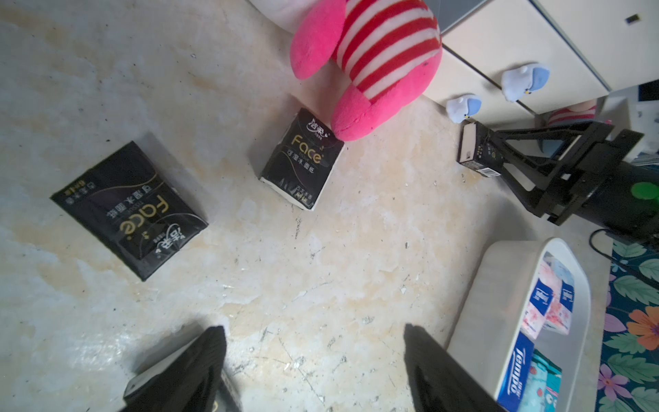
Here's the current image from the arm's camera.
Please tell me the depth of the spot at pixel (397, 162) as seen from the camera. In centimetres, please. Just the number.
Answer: 24.9
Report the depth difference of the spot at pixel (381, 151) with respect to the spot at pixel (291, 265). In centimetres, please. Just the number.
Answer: 4.2
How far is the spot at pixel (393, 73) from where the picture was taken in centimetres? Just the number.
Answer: 14.5
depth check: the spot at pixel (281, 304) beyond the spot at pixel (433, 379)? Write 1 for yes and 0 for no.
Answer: 1
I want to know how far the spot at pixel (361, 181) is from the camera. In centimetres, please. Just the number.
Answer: 22.9
